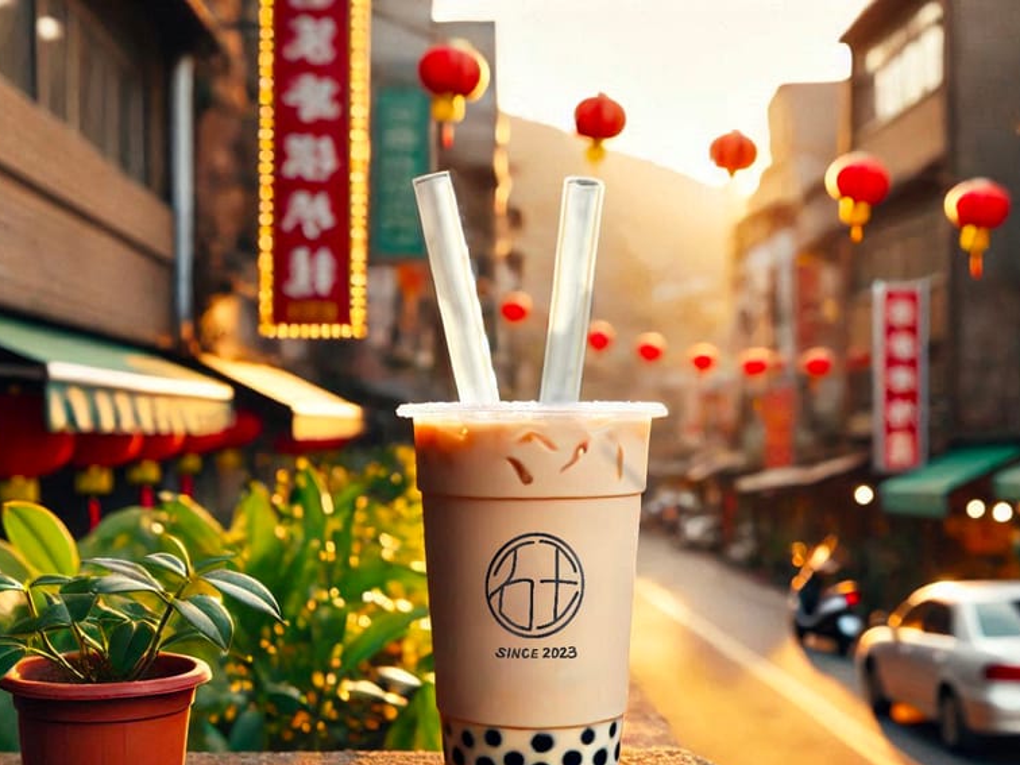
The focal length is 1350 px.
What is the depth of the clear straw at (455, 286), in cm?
162.8
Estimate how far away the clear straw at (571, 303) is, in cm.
161.5
